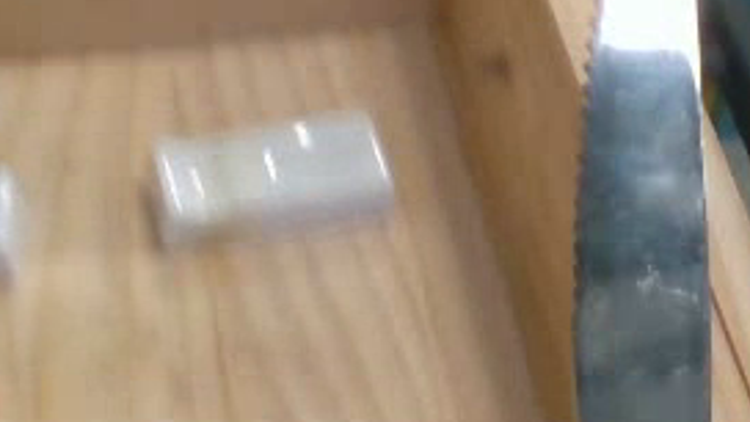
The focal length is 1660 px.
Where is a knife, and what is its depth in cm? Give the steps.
Location: (641, 186)
Edges: (577, 322), (707, 322)
Size in pixels = 707 − 577 = 130 px
Physical size ≈ 1.3 cm
Distance = focal length × physical size ÷ size in pixels = 1660 × 1.3 ÷ 130 = 16.6 cm
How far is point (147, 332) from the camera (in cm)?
51.3
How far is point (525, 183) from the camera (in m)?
0.52
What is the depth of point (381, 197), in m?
0.54
